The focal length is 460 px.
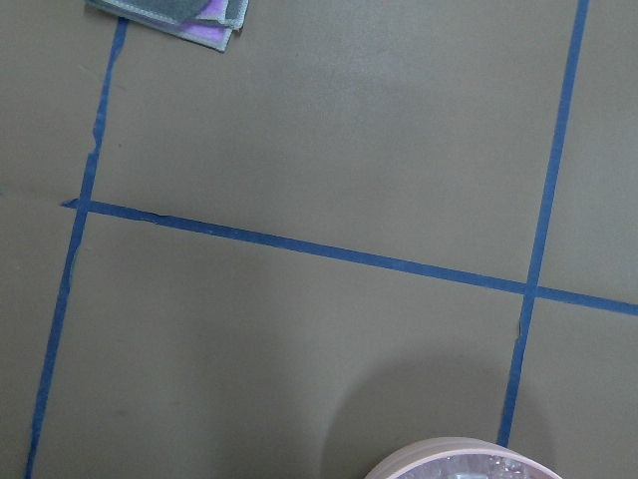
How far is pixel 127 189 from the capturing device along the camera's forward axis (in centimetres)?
40.5

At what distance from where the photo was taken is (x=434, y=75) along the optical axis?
1.359ft

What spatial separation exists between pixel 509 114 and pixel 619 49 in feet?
0.390

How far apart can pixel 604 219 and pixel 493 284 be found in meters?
0.117

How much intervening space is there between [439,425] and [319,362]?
0.120m

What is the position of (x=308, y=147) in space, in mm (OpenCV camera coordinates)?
(-10, -81, 410)

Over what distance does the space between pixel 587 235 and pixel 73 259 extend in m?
0.457

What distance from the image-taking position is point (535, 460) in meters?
0.408

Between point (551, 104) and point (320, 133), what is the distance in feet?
0.692

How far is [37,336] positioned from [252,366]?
0.620 feet

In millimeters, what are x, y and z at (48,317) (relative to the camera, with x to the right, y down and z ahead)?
(-237, 70, 401)

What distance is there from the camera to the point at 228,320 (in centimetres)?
40.5

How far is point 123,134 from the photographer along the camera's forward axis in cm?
40.6

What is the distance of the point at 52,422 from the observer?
40.0cm

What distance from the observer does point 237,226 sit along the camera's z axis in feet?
1.335

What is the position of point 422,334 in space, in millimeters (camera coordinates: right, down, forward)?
(90, 86, 409)

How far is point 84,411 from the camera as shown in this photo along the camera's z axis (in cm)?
40.0

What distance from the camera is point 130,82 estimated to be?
1.336 feet
